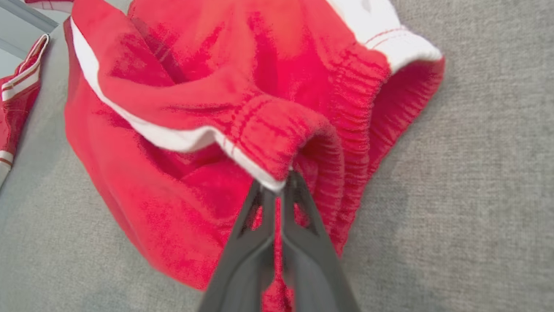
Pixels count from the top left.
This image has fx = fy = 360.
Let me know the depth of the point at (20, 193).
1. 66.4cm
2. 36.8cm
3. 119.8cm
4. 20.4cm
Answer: 2. 36.8cm
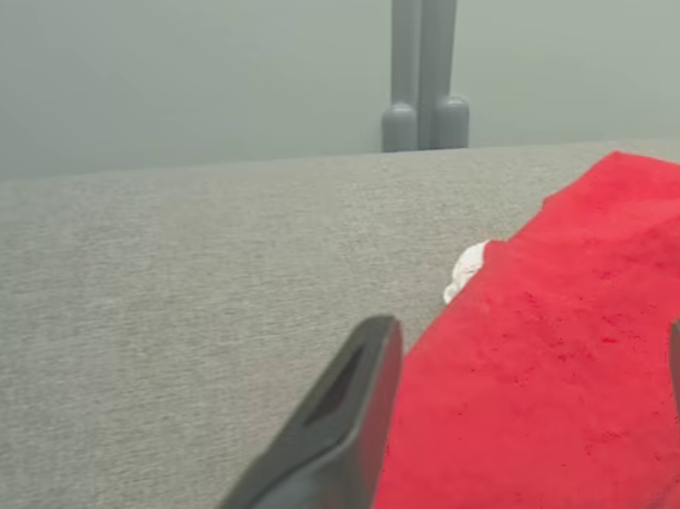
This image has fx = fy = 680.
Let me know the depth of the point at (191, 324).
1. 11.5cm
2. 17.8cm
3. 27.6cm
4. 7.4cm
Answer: 3. 27.6cm
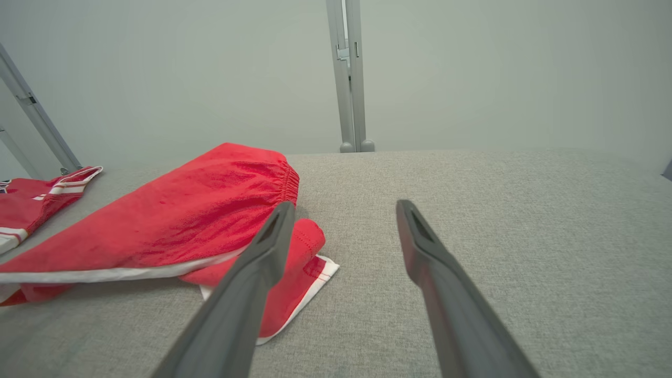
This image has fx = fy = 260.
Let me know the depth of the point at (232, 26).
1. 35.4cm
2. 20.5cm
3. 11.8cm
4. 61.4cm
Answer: 4. 61.4cm
